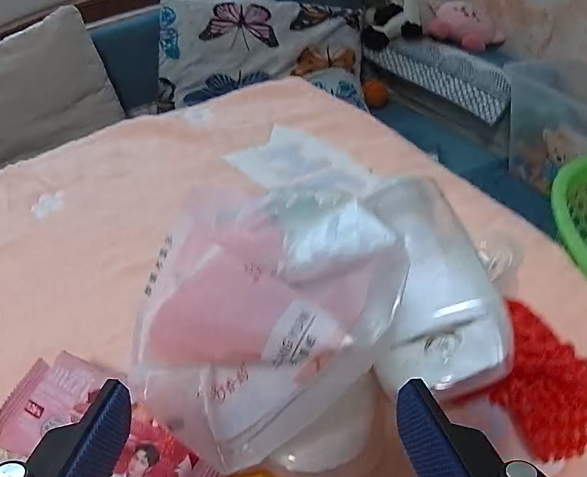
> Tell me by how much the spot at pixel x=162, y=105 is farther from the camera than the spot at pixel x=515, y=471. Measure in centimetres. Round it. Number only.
106
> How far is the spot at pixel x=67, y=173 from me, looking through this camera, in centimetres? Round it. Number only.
43
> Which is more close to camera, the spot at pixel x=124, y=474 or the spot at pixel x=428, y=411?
spot at pixel x=428, y=411
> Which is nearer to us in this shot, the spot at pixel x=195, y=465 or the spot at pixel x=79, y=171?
spot at pixel x=195, y=465
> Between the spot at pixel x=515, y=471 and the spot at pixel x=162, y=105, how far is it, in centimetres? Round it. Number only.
121
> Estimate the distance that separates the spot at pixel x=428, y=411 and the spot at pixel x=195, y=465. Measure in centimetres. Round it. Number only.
12
